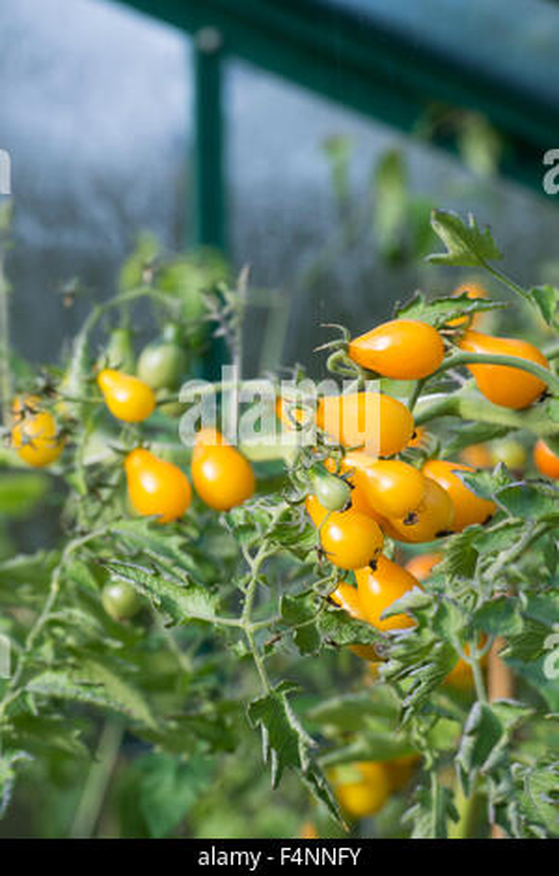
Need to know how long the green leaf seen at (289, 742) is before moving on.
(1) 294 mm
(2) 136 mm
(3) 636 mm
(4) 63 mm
(4) 63 mm
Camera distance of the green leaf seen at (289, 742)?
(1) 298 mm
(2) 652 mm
(2) 652 mm
